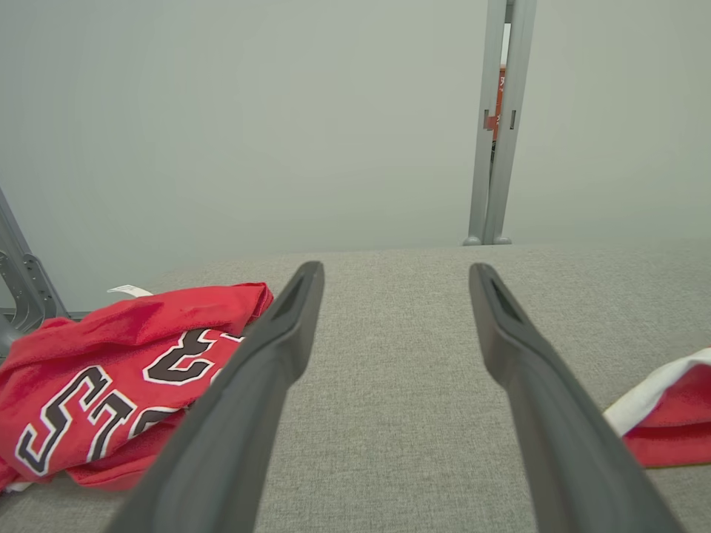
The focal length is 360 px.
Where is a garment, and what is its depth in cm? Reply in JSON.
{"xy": [77, 409], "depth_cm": 20.3}
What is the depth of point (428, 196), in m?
0.739
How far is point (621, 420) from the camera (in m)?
0.203
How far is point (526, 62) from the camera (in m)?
0.629
